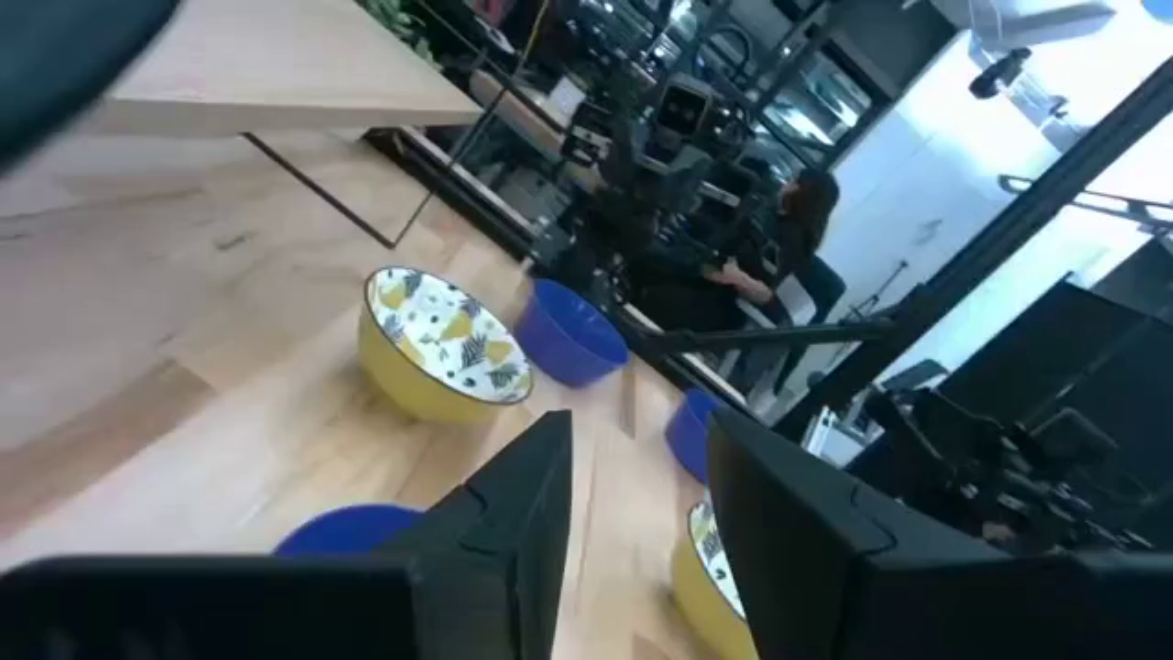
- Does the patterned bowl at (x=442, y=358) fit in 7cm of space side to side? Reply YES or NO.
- NO.
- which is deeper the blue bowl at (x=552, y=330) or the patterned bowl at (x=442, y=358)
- The blue bowl.
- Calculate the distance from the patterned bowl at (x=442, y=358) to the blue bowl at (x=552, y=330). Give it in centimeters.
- 14.1cm.
